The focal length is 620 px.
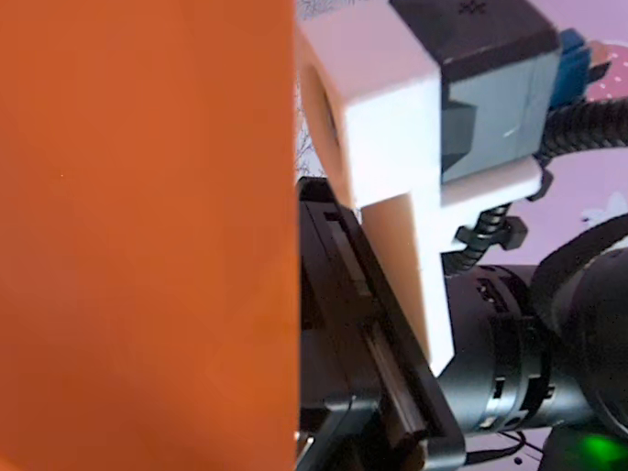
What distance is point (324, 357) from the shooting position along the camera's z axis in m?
0.162

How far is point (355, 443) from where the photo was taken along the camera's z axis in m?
0.168

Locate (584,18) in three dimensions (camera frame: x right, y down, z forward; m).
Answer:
(0.251, -0.190, 0.607)

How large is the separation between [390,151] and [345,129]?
0.011 meters

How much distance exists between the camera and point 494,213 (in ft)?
0.475

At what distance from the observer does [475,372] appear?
196mm

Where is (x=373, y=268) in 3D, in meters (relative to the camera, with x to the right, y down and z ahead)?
(0.016, 0.009, 0.181)

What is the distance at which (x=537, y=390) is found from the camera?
206mm

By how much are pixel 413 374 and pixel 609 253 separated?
0.074 m

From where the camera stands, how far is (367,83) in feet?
0.385

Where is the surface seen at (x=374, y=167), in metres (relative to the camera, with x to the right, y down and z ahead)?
(0.011, -0.013, 0.125)

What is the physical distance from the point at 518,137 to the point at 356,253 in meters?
0.065

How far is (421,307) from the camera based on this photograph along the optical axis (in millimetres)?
159

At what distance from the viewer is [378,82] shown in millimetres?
117

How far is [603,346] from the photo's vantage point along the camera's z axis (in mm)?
185
